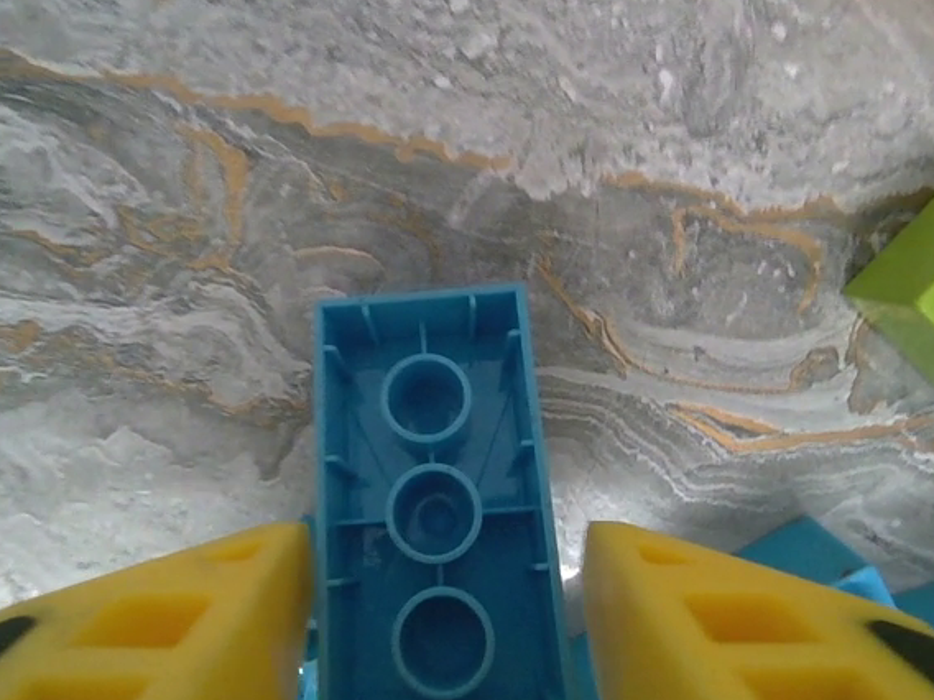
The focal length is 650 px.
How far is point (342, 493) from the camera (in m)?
0.092
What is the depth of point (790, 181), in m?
0.114
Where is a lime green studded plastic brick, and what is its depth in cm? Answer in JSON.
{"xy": [906, 290], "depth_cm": 10.2}
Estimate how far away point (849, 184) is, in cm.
11.4
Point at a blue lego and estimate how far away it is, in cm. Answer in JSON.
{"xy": [438, 580], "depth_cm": 8.6}
